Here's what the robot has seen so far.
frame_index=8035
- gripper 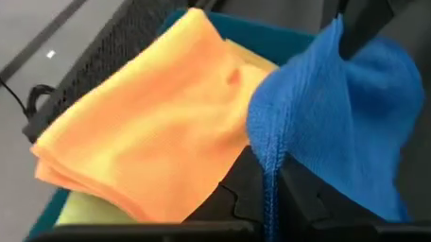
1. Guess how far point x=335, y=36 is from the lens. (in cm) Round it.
That's 14 cm.
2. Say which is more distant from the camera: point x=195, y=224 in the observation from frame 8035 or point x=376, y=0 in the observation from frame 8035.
Probably point x=376, y=0 in the observation from frame 8035.
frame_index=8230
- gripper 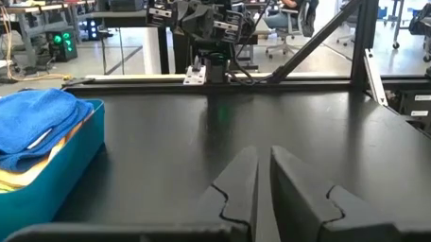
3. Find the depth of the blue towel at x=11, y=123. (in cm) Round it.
39 cm, roughly.
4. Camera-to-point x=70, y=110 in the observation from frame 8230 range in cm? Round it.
I'd say 43 cm.
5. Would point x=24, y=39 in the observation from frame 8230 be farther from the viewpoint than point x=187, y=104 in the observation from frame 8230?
Yes.
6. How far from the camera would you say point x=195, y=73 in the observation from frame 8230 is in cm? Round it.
Depth: 82 cm.
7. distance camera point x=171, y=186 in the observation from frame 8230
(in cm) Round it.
Maybe 40 cm.
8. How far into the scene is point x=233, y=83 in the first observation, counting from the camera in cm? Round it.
25 cm from the camera.
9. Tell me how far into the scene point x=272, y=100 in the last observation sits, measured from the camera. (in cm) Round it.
Roughly 68 cm from the viewpoint.
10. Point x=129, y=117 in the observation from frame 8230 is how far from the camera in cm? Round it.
Point x=129, y=117 in the observation from frame 8230 sits about 61 cm away.
